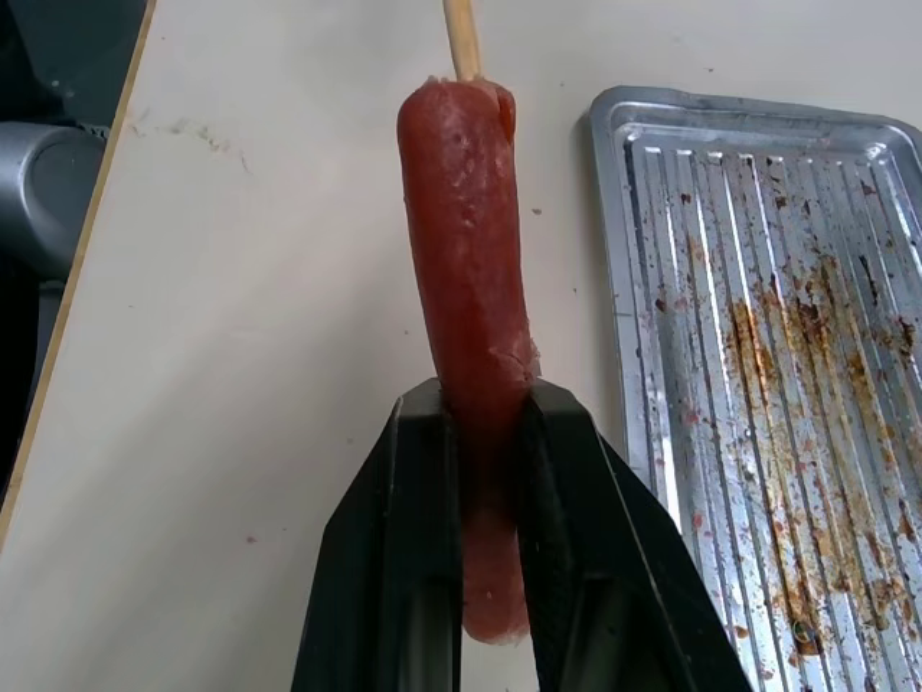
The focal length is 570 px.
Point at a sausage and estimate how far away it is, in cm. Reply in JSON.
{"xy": [455, 126], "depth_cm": 7.4}
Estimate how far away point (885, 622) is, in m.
0.16
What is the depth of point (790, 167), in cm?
21.6
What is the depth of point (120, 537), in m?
0.16
